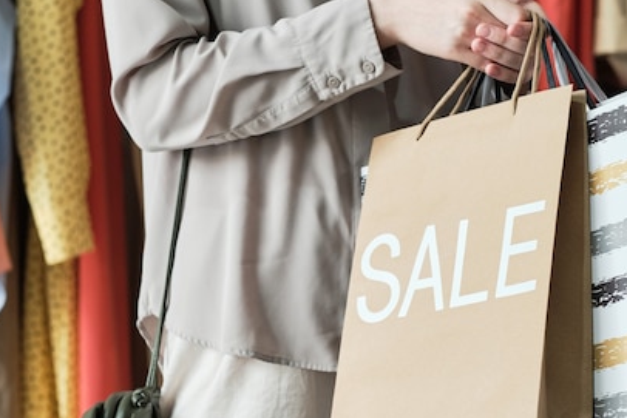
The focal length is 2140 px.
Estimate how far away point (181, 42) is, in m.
1.925
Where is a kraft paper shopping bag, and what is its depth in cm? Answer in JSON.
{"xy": [470, 306], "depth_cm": 166.1}
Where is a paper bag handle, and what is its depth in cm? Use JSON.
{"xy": [474, 73], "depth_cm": 186.9}
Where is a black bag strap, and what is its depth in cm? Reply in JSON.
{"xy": [167, 272], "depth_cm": 194.3}
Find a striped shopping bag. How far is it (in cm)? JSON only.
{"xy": [615, 370], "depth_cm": 161.9}
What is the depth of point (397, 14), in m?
1.835
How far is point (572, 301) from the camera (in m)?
1.647
